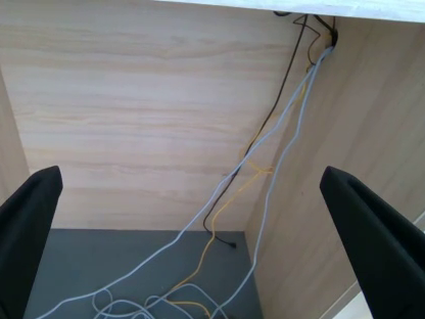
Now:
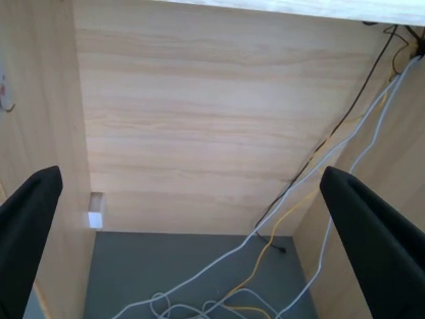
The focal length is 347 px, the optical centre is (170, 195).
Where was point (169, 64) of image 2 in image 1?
[87, 58]
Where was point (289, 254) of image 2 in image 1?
[239, 249]
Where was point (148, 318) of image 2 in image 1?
[88, 313]
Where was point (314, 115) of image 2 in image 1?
[242, 107]
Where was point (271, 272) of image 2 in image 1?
[218, 267]
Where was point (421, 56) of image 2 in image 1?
[333, 47]
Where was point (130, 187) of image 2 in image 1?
[71, 182]
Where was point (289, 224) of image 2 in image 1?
[236, 218]
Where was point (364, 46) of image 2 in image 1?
[280, 37]
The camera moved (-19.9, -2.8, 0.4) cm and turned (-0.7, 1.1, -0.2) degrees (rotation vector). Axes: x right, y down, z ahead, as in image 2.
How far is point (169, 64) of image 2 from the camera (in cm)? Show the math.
Match in image 1: (87, 58)
Lens distortion: small
Without the rotation = (87, 58) rotated by (0.7, -1.1, 0.2) degrees = (80, 52)
Disparity in x = 80 - 169 = -89 px
Pixels from centre = 80 - 170 = -90 px
Depth = (focal length · move right - pixels from centre · move ahead) / disparity = (347 · (-19.9) - (-90) · 0.4) / (-89) = (-6905.3 - (-36)) / (-89) = -6869.3 / (-89) = 77.2 cm
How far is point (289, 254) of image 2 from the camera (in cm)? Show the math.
Match in image 1: (239, 249)
Lens distortion: small
Without the rotation = (239, 249) rotated by (0.7, -1.1, 0.2) degrees = (232, 245)
Disparity in x = 232 - 289 = -57 px
Pixels from centre = 232 - 170 = 62 px
Depth = (focal length · move right - pixels from centre · move ahead) / disparity = (347 · (-19.9) - 62 · 0.4) / (-57) = (-6905.3 - 24.8) / (-57) = -6930.1 / (-57) = 121.6 cm
